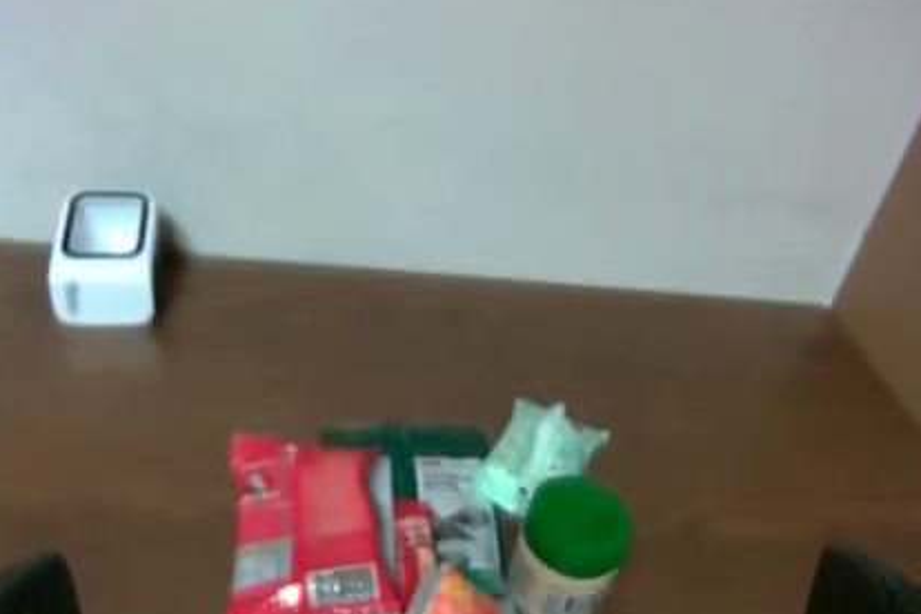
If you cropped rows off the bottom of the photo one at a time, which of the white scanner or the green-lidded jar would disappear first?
the green-lidded jar

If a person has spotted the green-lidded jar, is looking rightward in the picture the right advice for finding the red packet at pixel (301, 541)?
no

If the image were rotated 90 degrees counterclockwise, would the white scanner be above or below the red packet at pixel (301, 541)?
below

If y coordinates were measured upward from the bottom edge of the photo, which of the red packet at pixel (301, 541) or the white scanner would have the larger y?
the white scanner

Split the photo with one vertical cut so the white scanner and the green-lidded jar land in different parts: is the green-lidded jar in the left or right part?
right

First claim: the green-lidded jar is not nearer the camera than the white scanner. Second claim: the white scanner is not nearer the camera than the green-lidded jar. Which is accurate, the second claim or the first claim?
the second claim

